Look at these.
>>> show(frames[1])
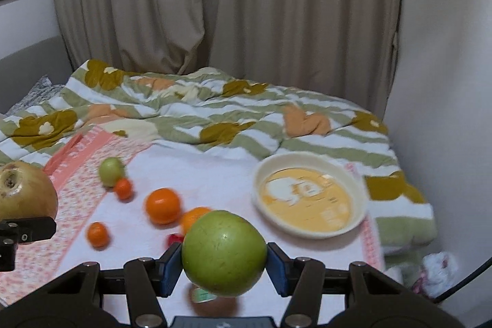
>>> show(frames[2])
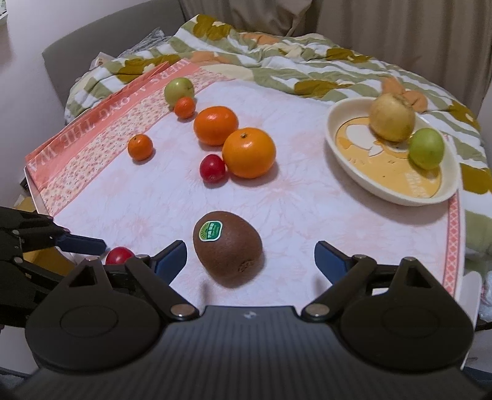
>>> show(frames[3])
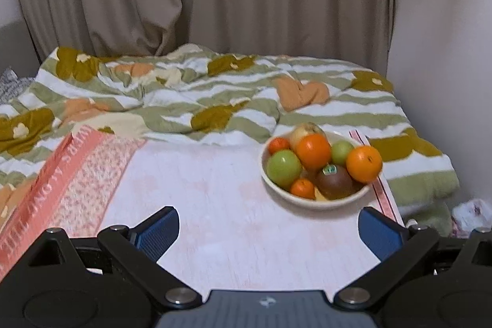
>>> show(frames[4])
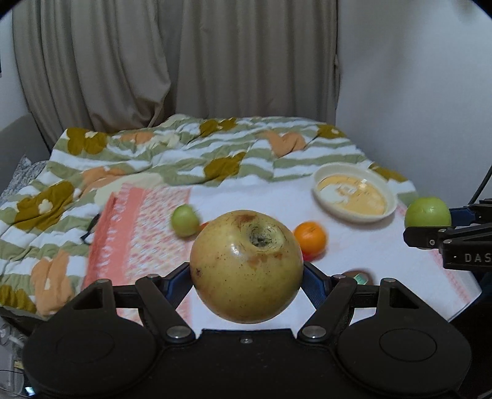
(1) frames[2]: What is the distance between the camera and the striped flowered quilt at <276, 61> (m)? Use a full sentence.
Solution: The distance from the camera to the striped flowered quilt at <276, 61> is 0.864 metres.
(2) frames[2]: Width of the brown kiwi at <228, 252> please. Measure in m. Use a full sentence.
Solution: The real width of the brown kiwi at <228, 252> is roughly 0.051 metres.
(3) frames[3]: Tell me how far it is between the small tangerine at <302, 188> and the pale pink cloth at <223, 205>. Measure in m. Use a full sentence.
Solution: The small tangerine at <302, 188> and the pale pink cloth at <223, 205> are 0.126 metres apart.
